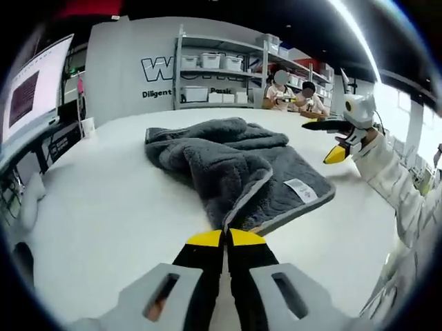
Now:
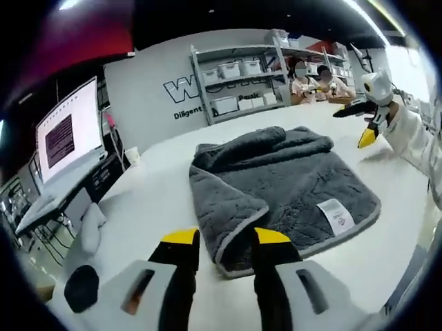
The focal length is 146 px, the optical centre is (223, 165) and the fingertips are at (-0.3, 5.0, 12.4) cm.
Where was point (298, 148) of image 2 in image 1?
[259, 140]
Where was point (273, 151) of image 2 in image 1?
[237, 140]
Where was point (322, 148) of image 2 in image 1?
[281, 143]
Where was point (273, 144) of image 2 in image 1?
[238, 133]
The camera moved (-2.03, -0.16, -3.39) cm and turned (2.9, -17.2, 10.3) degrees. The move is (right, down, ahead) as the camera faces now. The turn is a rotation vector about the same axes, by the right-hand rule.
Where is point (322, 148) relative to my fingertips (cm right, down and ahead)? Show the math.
Same point in image 1: (281, 143)
Lens distortion: too large to triangulate
Depth ≈ 25.6 cm
Right of the camera ≈ 21.0 cm
Down from the camera ≈ -3.5 cm
From the fingertips = (right, down, depth) - fingertips = (21.0, -3.5, 25.6) - (-0.3, 5.0, 12.4) = (21.3, -8.5, 13.2) cm
Would closing now pinch that exact spot? no
